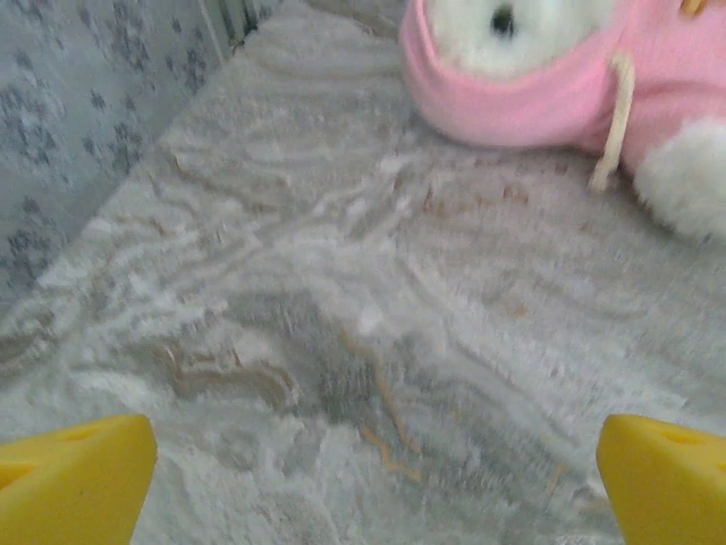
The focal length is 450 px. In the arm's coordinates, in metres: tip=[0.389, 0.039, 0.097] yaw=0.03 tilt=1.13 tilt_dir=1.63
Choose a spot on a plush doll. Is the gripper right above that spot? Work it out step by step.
Plush doll: at (545, 68)
Going straight down, the gripper lands at: (392, 517)
Error right in the picture ≈ 0.077 m
Error up in the picture ≈ 0.166 m
Picture right, in the arm's axes = (cos(yaw), sin(yaw)) = (cos(0.03), sin(0.03)) = (1.000, 0.030)
Picture up, in the arm's axes = (-sin(yaw), cos(yaw)) = (-0.030, 1.000)
Move = error right · picture right + error up · picture up = 0.077 · (1.000, 0.030) + 0.166 · (-0.030, 1.000) = (0.072, 0.168) m
Goal = tip + move = (0.389, 0.039) + (0.072, 0.168) = (0.461, 0.207) m
Distance to move = √(0.072² + 0.168²) = 0.183 m
Lined up (within 0.02 m)? 0.183 ≥ 0.02, so no
